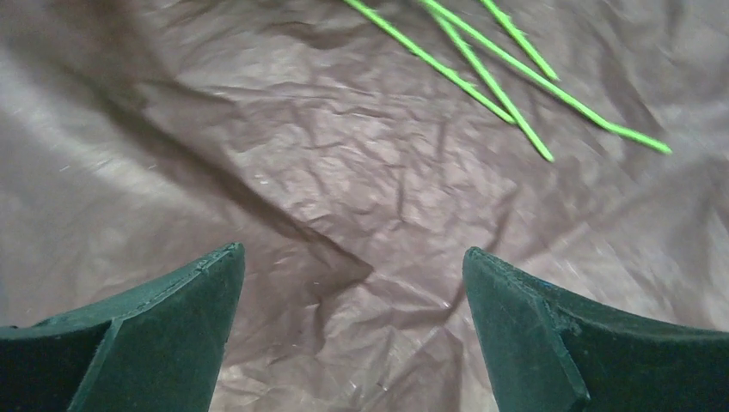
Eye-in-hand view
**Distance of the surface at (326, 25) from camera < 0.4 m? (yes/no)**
Yes

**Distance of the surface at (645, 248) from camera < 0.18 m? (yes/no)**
No

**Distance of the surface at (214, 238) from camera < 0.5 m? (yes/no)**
Yes

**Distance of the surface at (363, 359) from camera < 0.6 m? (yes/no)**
Yes

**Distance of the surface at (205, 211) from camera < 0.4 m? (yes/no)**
Yes

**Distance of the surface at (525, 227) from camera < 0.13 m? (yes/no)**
No

